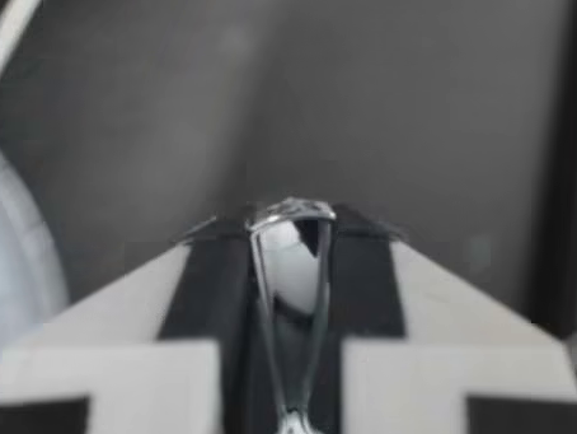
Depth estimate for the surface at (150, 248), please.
approx. 38.9 centimetres
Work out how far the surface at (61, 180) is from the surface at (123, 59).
approx. 7.4 centimetres
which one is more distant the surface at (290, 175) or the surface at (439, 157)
the surface at (439, 157)
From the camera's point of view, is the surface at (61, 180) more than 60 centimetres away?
nope
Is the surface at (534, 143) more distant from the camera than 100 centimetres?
nope
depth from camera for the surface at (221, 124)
approx. 43.5 centimetres
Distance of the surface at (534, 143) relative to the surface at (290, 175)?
approx. 25.8 centimetres
